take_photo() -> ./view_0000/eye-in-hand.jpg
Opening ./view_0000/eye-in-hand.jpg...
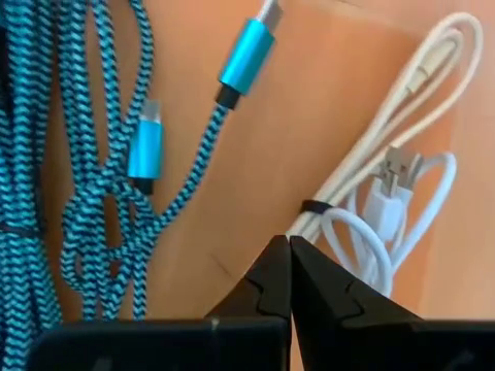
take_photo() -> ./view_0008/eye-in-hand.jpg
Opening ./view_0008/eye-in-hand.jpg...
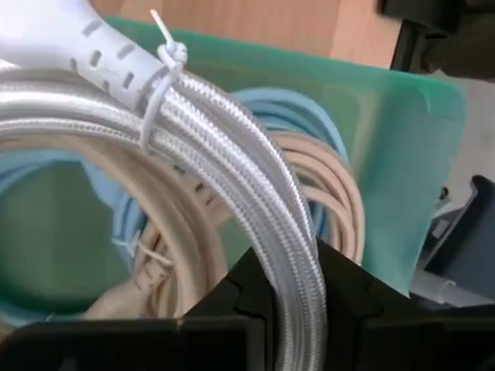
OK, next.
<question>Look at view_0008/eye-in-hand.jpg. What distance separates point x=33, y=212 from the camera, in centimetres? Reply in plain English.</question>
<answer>Approximately 16.1 cm.</answer>
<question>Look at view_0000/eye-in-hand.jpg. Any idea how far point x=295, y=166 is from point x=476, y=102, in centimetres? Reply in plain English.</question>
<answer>Looks like 9.1 cm.</answer>
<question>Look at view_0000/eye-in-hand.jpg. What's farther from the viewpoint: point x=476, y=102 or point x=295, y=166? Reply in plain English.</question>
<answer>Point x=476, y=102 lies farther out.</answer>
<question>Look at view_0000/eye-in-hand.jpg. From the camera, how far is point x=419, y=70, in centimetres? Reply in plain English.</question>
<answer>The camera is 12.7 cm from point x=419, y=70.</answer>
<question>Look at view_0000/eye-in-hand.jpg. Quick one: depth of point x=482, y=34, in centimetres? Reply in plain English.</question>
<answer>Its depth is about 14.2 cm.</answer>
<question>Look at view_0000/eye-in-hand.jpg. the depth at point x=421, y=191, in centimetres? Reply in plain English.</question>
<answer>Roughly 14.2 cm.</answer>
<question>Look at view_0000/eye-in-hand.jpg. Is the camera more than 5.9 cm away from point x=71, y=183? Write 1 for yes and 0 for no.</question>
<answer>1</answer>
